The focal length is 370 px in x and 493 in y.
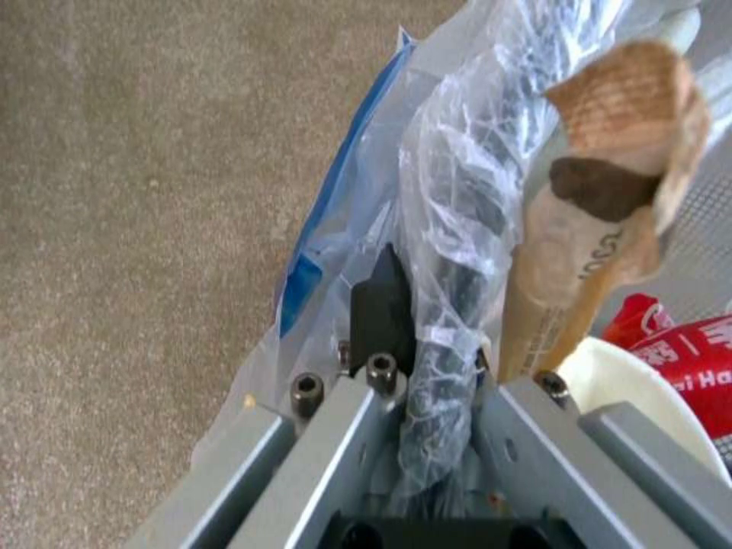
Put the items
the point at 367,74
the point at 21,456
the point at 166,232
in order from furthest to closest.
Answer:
the point at 367,74 > the point at 166,232 > the point at 21,456

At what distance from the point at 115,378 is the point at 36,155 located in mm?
164

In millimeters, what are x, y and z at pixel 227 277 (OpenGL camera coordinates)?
(-125, 0, -340)

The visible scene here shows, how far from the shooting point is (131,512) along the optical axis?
0.276m

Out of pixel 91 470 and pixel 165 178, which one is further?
pixel 165 178

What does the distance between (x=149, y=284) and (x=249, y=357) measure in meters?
0.099

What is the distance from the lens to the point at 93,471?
0.274 m

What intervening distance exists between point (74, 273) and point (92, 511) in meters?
0.141

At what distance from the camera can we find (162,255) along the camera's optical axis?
328 mm

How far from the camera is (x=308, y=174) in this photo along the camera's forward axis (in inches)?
15.51

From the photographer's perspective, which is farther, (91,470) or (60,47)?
(60,47)

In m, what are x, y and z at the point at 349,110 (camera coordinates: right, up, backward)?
(-0.017, 0.145, -0.432)

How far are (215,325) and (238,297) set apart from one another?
27mm

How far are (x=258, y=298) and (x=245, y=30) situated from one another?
23.5 centimetres

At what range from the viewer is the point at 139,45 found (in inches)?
14.59

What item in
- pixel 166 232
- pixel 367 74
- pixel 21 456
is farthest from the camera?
pixel 367 74

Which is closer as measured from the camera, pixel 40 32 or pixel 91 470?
pixel 91 470

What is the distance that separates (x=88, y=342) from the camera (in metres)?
0.294

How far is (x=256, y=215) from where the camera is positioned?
36.4 cm

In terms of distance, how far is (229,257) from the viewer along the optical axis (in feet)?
1.134

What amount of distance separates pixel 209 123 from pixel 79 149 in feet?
0.366

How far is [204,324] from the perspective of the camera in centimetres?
32.4

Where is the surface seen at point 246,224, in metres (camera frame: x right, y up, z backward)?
(-0.113, 0.038, -0.358)
